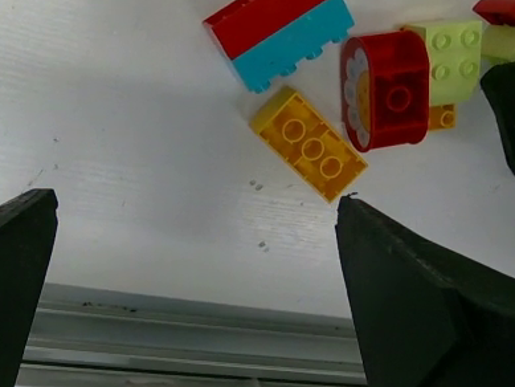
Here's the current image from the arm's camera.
More than 2 inches wide: is that true of the yellow brick at (286, 122)? Return a boolean.
False
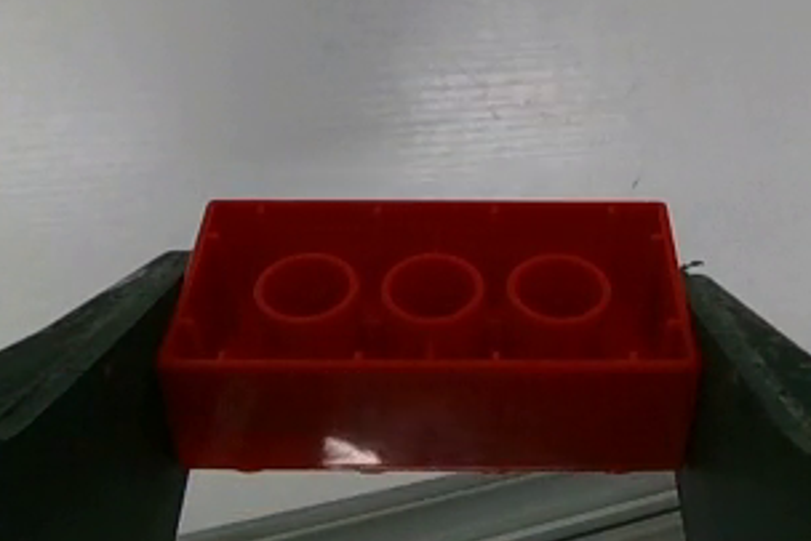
More than 2 inches wide: is that true of the red lego? Return a boolean.
False
